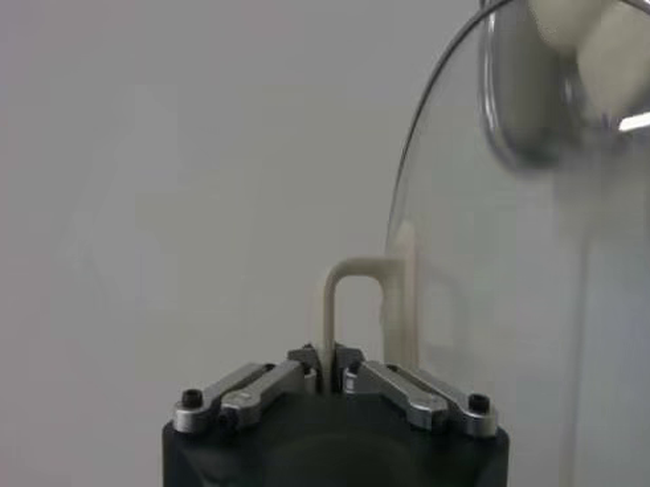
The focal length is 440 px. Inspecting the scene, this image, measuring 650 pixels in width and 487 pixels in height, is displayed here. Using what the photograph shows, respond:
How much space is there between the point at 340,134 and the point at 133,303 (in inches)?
14.48

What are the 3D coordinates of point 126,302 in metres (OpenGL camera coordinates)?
(-0.277, -0.082, -0.593)

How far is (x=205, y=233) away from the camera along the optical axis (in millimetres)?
590

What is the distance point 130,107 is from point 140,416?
1.409 ft

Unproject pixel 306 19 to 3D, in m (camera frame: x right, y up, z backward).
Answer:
(-0.025, 0.302, -0.586)

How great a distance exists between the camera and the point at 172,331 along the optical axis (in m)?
0.590

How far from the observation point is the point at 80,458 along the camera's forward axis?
59.3 centimetres

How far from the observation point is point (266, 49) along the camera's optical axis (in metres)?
0.587

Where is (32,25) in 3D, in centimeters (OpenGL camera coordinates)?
(-41.3, 30.7, -59.3)

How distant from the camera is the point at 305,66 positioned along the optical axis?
0.585 metres

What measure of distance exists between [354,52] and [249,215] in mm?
258

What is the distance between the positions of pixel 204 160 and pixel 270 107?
115 millimetres

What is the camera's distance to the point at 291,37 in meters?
0.586

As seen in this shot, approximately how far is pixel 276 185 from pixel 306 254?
10.1cm

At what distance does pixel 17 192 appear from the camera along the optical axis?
0.595 metres

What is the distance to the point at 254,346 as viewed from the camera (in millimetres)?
585

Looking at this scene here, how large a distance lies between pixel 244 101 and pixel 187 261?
232 millimetres

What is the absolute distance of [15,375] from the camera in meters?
0.597
